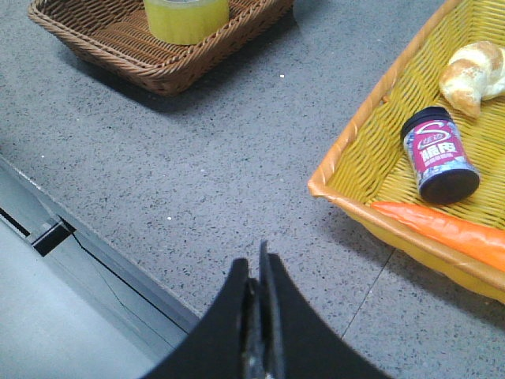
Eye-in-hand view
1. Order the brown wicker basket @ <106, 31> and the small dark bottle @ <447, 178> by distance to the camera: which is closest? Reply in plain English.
Of the brown wicker basket @ <106, 31> and the small dark bottle @ <447, 178>, the lower depth value goes to the small dark bottle.
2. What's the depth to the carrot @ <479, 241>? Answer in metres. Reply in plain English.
The carrot @ <479, 241> lies at roughly 0.287 m from the camera.
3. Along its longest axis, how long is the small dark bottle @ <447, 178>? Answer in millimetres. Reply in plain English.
The longest side of the small dark bottle @ <447, 178> is approximately 85 mm.
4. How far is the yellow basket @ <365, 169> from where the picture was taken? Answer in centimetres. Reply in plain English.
The yellow basket @ <365, 169> lies at roughly 34.2 cm from the camera.
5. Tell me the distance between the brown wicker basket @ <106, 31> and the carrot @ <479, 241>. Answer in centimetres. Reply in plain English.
The Euclidean distance from the brown wicker basket @ <106, 31> to the carrot @ <479, 241> measures 51.3 cm.
